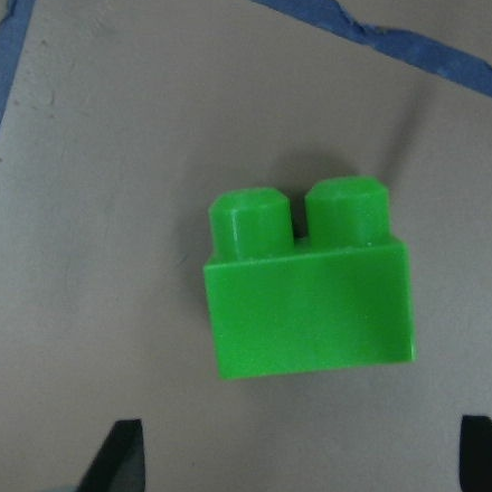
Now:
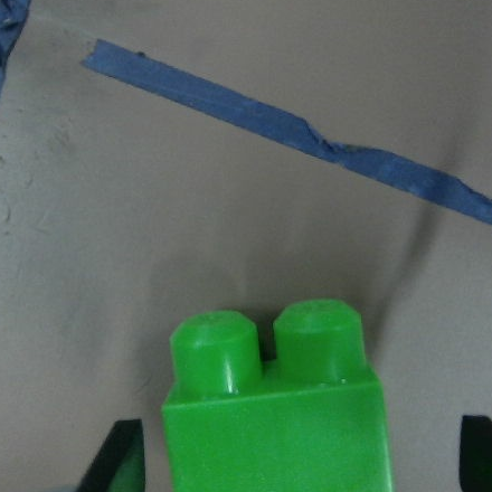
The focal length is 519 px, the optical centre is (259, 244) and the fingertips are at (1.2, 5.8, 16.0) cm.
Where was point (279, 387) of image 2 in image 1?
[310, 250]
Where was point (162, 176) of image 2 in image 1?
[199, 58]
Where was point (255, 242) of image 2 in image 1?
[287, 124]
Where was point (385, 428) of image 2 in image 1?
[408, 286]
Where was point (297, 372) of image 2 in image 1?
[327, 237]
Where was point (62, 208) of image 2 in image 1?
[103, 91]
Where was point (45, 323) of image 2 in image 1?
[89, 203]
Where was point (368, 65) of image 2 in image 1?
out of view
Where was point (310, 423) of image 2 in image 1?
[338, 281]
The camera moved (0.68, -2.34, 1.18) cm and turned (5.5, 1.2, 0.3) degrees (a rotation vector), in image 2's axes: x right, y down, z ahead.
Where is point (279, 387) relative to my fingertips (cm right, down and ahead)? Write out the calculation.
In image 1: (310, 250)
Lens distortion: small
Without the rotation = (310, 250) rotated by (-5.5, -1.2, -0.3) degrees = (299, 300)
Parallax in y = 300 − 387 = -87 px
Pixels from centre = 300 − 244 = 56 px
Depth = (focal length × move down − pixels from centre × move ahead) / parallax = (519 × (-2.34) − 56 × 1.18) / (-87) = (-1214.46 − 66.08) / (-87) = -1280.54 / (-87) = 14.7 cm
Right of the camera = (x − centre x) × depth / focal length = (279 − 259) × 14.7 / 519 = 0.6 cm
Down from the camera = (y − centre y) × depth / focal length = (387 − 244) × 14.7 / 519 = 4.1 cm
From the fingertips = (right, down, depth) − fingertips = (0.6, 4.1, 14.7) − (1.2, 5.8, 16.0) = (-0.6, -1.7, -1.3) cm
Would the fingertips close on that exact spot? no
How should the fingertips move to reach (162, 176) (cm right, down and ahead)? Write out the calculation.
In image 1: (199, 58)
Lens distortion: small
Without the rotation = (199, 58) rotated by (-5.5, -1.2, -0.3) degrees = (189, 112)
Parallax in y = 112 − 176 = -64 px
Pixels from centre = 112 − 244 = -132 px
Depth = (focal length × move down − pixels from centre × move ahead) / parallax = (519 × (-2.34) − (-132) × 1.18) / (-64) = (-1214.46 − (-155.76)) / (-64) = -1058.7 / (-64) = 16.5 cm
Right of the camera = (x − centre x) × depth / focal length = (162 − 259) × 16.5 / 519 = -3.1 cm
Down from the camera = (y − centre y) × depth / focal length = (176 − 244) × 16.5 / 519 = -2.2 cm
From the fingertips = (right, down, depth) − fingertips = (-3.1, -2.2, 16.5) − (1.2, 5.8, 16.0) = (-4.3, -8.0, 0.5) cm
Would the fingertips close on that exact spot? no
